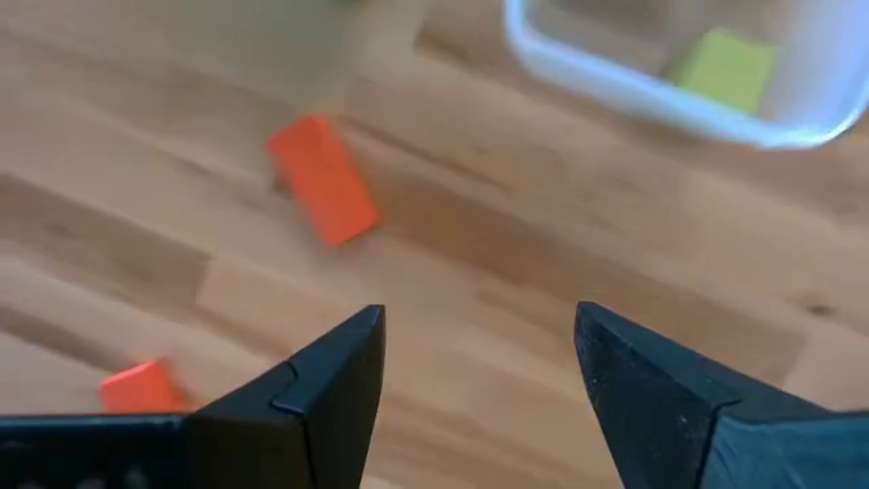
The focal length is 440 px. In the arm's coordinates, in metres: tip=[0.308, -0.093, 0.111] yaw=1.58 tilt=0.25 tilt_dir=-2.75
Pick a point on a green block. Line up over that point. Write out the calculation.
Green block: pixel (725, 72)
Where the gripper would land: (486, 252)
Error right in the picture ≈ 0.114 m
Error up in the picture ≈ 0.090 m
Picture right, in the arm's axes = (cos(yaw), sin(yaw)) = (cos(1.58), sin(1.58)) = (-0.009, 1.000)
Picture up, in the arm's axes = (-sin(yaw), cos(yaw)) = (-1.000, -0.009)
Move = error right × picture right + error up × picture up = 0.114 × (-0.009, 1.000) + 0.090 × (-1.000, -0.009) = (-0.091, 0.113) m
Goal = tip + move = (0.308, -0.093) + (-0.091, 0.113) = (0.217, 0.020) m
Length of the move = √((-0.091)² + 0.113²) = 0.145 m
Lined up before moving (within 0.02 m)? 0.145 ≥ 0.02, so no
